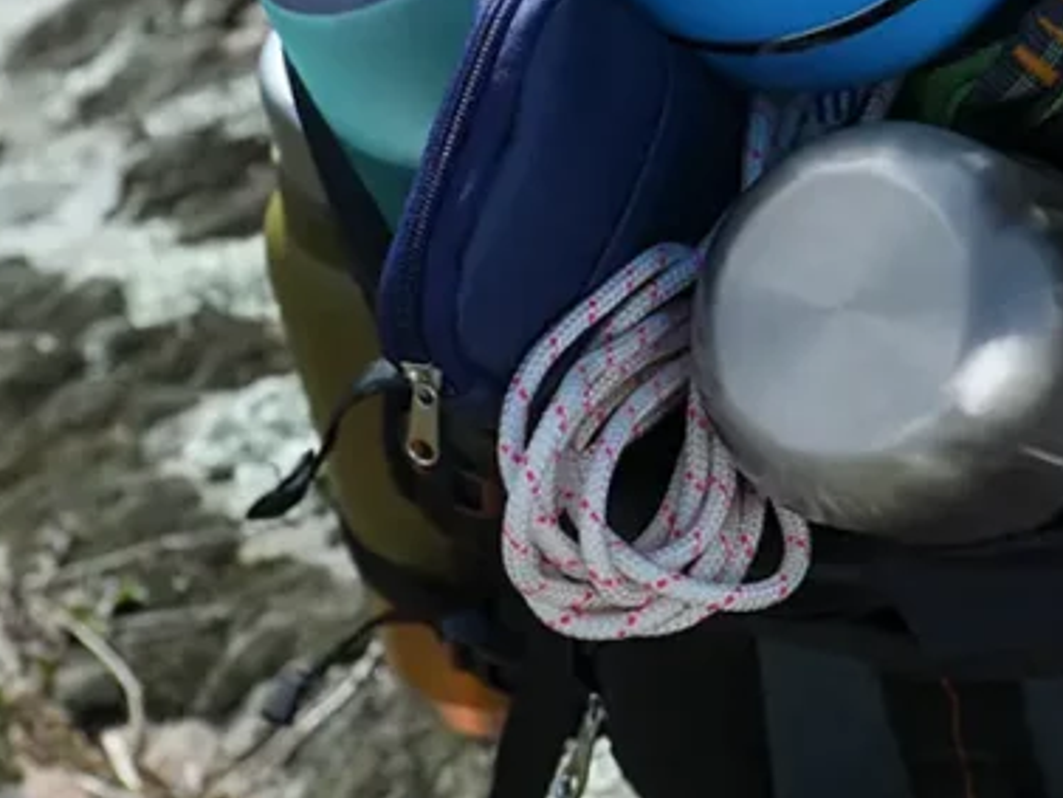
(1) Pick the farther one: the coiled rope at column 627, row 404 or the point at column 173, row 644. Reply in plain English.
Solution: When the coiled rope at column 627, row 404 and the point at column 173, row 644 are compared by camera distance, the farther is the point at column 173, row 644.
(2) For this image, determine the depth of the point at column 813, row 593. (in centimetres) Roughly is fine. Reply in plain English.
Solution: Relative to the camera, the point at column 813, row 593 sits at a depth of 100cm.
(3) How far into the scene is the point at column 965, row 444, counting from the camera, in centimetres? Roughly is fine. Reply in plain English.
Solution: The distance between the lens and the point at column 965, row 444 is 93cm.
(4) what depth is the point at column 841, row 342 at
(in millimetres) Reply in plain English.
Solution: Measured from the camera, the point at column 841, row 342 is 933mm away.
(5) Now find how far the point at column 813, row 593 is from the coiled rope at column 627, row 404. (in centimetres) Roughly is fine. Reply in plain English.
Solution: From the coiled rope at column 627, row 404 to the point at column 813, row 593 it is 8cm.
